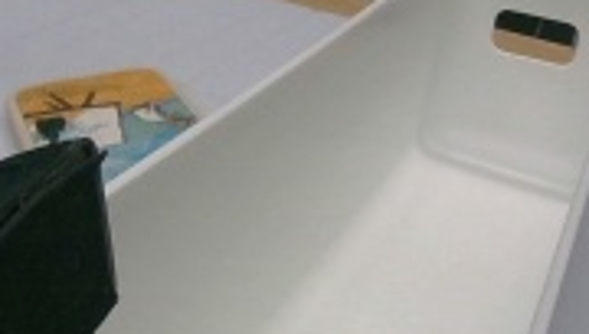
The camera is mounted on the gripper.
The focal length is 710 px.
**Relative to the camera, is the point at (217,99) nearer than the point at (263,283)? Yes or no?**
no

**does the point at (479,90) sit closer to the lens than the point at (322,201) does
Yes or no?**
no

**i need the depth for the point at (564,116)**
~322mm

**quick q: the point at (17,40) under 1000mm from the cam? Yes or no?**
yes

